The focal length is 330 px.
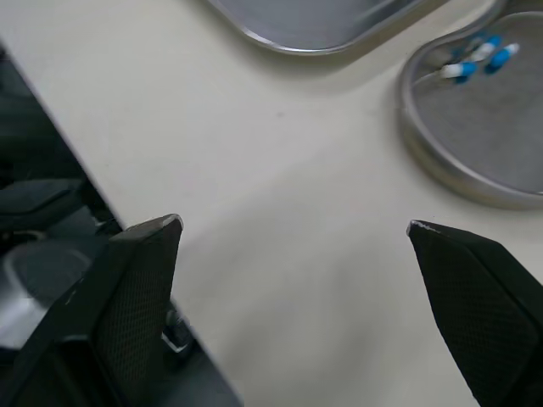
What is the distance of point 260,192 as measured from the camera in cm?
16.6

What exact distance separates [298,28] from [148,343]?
0.650 feet

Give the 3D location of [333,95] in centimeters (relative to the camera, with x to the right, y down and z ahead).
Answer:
(3.6, -6.3, 18.8)

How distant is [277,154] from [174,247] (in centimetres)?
9.5

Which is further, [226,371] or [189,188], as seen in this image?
[189,188]

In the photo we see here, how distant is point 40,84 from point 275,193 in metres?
0.153

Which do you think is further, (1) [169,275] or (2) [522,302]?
(1) [169,275]

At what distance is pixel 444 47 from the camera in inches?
7.00

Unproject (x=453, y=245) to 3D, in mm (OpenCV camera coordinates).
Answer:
(44, 10, 78)

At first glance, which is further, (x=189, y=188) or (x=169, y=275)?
(x=189, y=188)

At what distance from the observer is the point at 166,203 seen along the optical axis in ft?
0.535

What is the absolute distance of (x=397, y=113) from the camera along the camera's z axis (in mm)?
183

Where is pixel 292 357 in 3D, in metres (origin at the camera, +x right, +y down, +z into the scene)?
(0.009, 0.063, 0.135)

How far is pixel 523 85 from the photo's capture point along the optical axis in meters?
0.192

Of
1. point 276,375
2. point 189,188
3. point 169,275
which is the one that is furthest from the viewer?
point 189,188

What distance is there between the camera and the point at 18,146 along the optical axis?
1.320 ft

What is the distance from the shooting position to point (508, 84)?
19.2 centimetres

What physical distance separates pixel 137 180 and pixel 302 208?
0.279 ft

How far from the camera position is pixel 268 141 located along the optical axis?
7.00 inches

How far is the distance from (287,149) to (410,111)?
6.5 cm

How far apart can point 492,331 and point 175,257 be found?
0.256ft

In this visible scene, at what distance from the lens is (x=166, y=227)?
3.55 inches

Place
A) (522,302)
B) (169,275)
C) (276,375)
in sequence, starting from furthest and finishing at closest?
(276,375) → (169,275) → (522,302)
